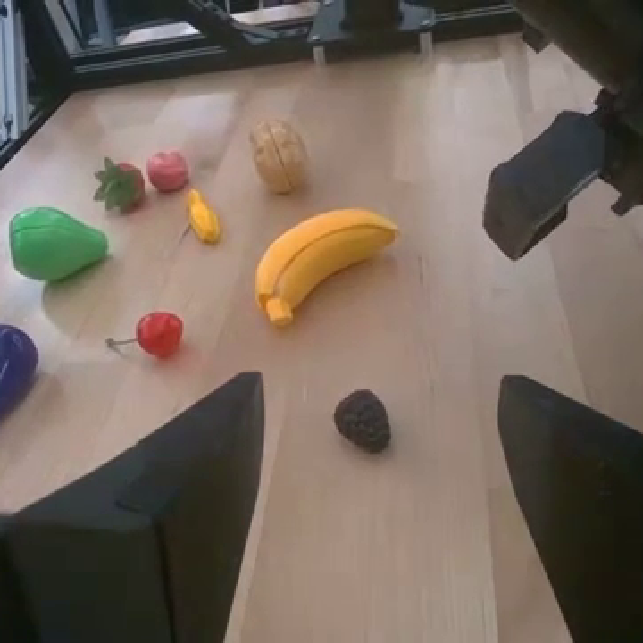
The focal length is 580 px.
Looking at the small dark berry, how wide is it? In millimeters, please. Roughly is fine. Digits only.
27
